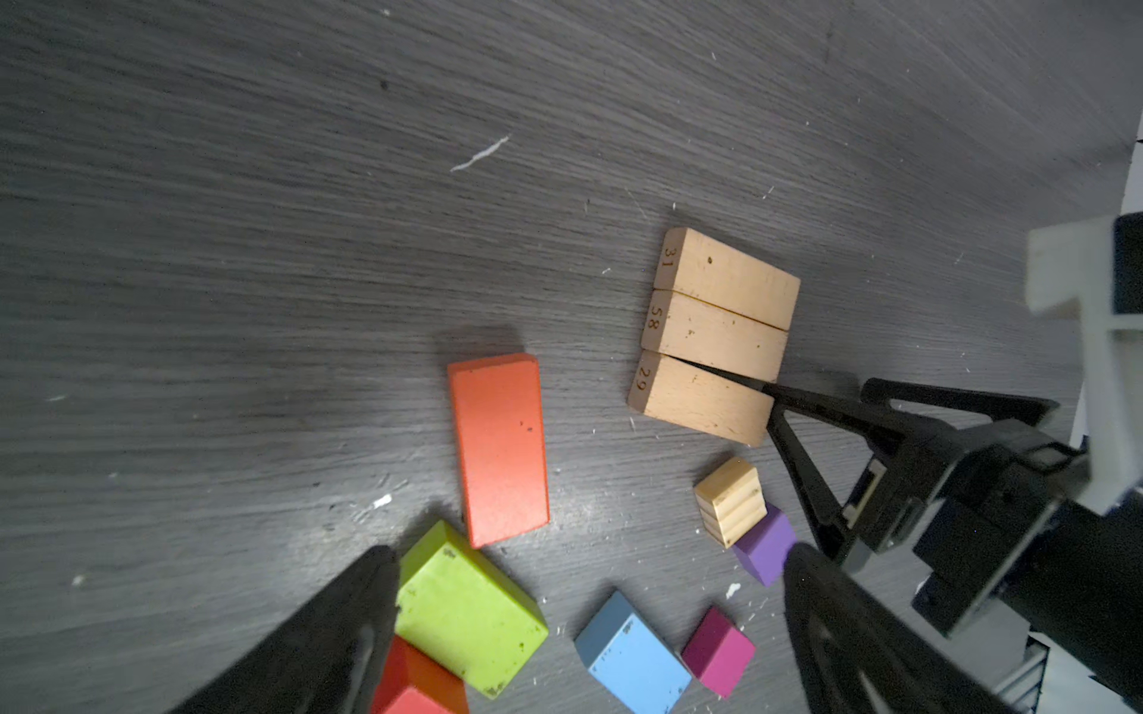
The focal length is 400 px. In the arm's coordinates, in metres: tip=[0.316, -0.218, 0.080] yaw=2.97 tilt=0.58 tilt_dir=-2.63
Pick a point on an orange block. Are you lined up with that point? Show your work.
Orange block: at (497, 407)
Going straight down, the gripper lands at: (510, 480)
Gap right in the picture ≈ -0.004 m
Gap up in the picture ≈ 0.026 m
Picture right, in the arm's axes = (cos(yaw), sin(yaw)) = (cos(2.97), sin(2.97)) = (-0.985, 0.171)
Picture up, in the arm's axes = (-sin(yaw), cos(yaw)) = (-0.171, -0.985)
Move = gap right * picture right + gap up * picture up = -0.004 * (-0.985, 0.171) + 0.026 * (-0.171, -0.985) = (-0.001, -0.026) m
Goal = tip + move = (0.316, -0.218) + (-0.001, -0.026) = (0.315, -0.244) m
Distance to move = sqrt((-0.001)^2 + (-0.026)^2) = 0.026 m
Lined up (within 0.02 m)? 0.026 >= 0.02, so no
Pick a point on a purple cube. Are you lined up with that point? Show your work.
Purple cube: at (768, 541)
Going straight down, the gripper lands at: (510, 480)
Gap right in the picture ≈ 0.136 m
Gap up in the picture ≈ -0.060 m
Picture right, in the arm's axes = (cos(yaw), sin(yaw)) = (cos(2.97), sin(2.97)) = (-0.985, 0.171)
Picture up, in the arm's axes = (-sin(yaw), cos(yaw)) = (-0.171, -0.985)
Move = gap right * picture right + gap up * picture up = 0.136 * (-0.985, 0.171) + (-0.060) * (-0.171, -0.985) = (-0.124, 0.082) m
Goal = tip + move = (0.316, -0.218) + (-0.124, 0.082) = (0.192, -0.136) m
Distance to move = sqrt((-0.124)^2 + 0.082^2) = 0.149 m
Lined up (within 0.02 m)? 0.149 >= 0.02, so no
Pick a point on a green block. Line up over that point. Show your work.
Green block: at (470, 618)
Going straight down, the gripper lands at: (510, 480)
Gap right in the picture ≈ -0.015 m
Gap up in the picture ≈ -0.045 m
Picture right, in the arm's axes = (cos(yaw), sin(yaw)) = (cos(2.97), sin(2.97)) = (-0.985, 0.171)
Picture up, in the arm's axes = (-sin(yaw), cos(yaw)) = (-0.171, -0.985)
Move = gap right * picture right + gap up * picture up = -0.015 * (-0.985, 0.171) + (-0.045) * (-0.171, -0.985) = (0.022, 0.042) m
Goal = tip + move = (0.316, -0.218) + (0.022, 0.042) = (0.338, -0.176) m
Distance to move = sqrt(0.022^2 + 0.042^2) = 0.047 m
Lined up to begin with (within 0.02 m)? 0.047 >= 0.02, so no
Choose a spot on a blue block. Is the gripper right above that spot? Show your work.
Blue block: at (625, 655)
Going straight down, the gripper lands at: (510, 480)
Gap right in the picture ≈ 0.050 m
Gap up in the picture ≈ -0.087 m
Picture right, in the arm's axes = (cos(yaw), sin(yaw)) = (cos(2.97), sin(2.97)) = (-0.985, 0.171)
Picture up, in the arm's axes = (-sin(yaw), cos(yaw)) = (-0.171, -0.985)
Move = gap right * picture right + gap up * picture up = 0.050 * (-0.985, 0.171) + (-0.087) * (-0.171, -0.985) = (-0.034, 0.094) m
Goal = tip + move = (0.316, -0.218) + (-0.034, 0.094) = (0.282, -0.124) m
Distance to move = sqrt((-0.034)^2 + 0.094^2) = 0.100 m
Lined up (within 0.02 m)? 0.100 >= 0.02, so no
